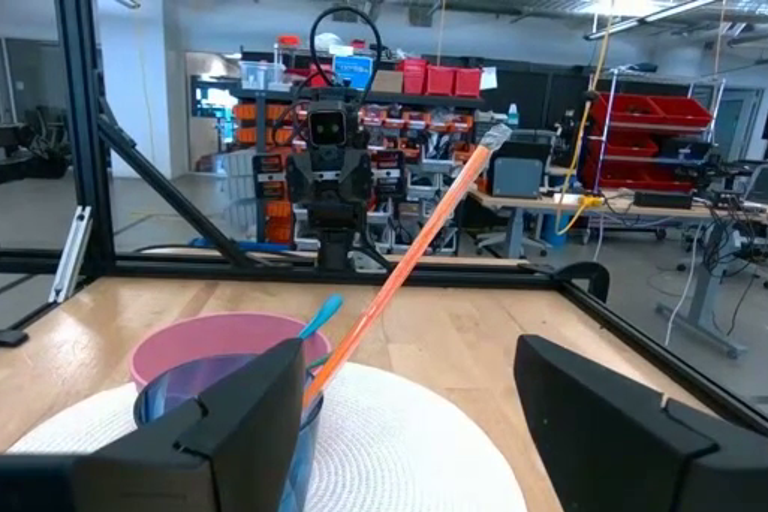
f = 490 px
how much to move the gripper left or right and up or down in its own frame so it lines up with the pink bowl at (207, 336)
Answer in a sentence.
To center the pink bowl at (207, 336) on the tool axis, the gripper moves 14.5 cm to the left and 14.5 cm down.
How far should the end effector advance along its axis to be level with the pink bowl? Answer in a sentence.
The remaining forward travel before the fingers are even with the pink bowl is 28.1 cm.
